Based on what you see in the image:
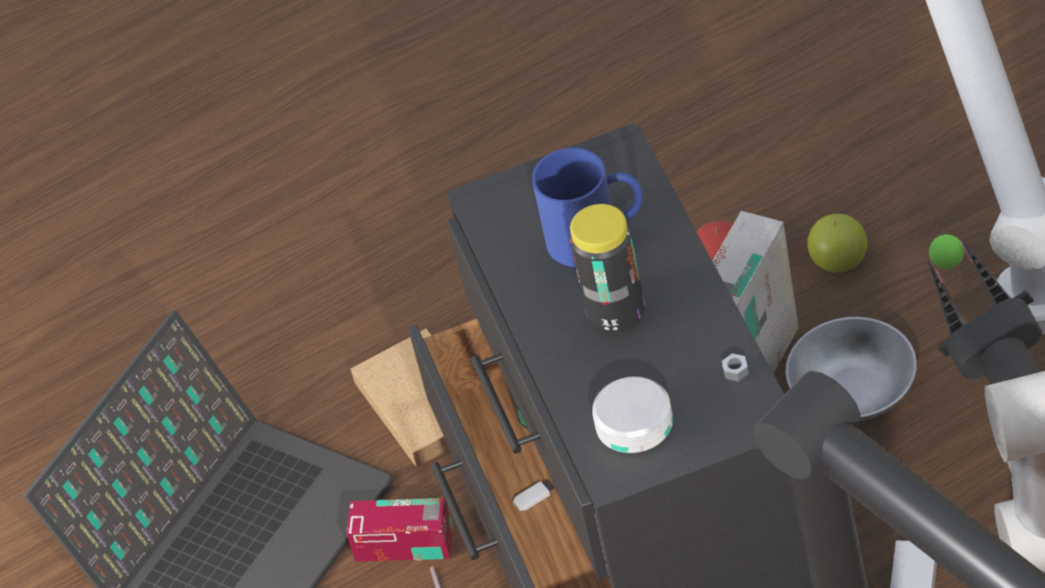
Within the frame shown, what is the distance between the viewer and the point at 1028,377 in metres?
3.96

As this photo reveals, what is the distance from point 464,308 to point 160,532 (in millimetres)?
515

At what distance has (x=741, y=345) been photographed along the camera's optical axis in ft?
12.87

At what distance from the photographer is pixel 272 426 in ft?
15.01

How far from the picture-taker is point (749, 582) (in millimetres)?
3993

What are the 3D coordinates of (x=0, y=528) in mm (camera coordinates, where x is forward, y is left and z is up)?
(4547, 672, -302)

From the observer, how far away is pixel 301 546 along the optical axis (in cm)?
443.8

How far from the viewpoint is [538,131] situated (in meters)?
4.86

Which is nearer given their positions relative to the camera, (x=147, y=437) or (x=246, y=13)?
(x=147, y=437)

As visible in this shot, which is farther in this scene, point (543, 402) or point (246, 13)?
point (246, 13)

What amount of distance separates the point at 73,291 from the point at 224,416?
376 millimetres

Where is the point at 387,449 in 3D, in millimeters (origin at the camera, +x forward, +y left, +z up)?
(4535, 173, -200)

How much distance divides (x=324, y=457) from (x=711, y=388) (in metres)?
0.79

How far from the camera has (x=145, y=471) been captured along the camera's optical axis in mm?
4455

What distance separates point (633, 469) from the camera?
3.83 metres

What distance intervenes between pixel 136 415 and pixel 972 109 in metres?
1.11

